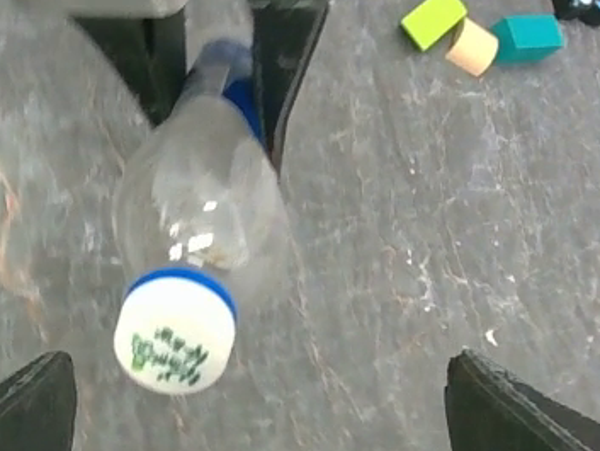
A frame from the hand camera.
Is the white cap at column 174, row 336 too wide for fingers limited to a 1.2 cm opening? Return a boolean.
true
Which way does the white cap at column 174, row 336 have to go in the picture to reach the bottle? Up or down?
up
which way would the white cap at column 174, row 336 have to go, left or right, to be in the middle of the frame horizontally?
right
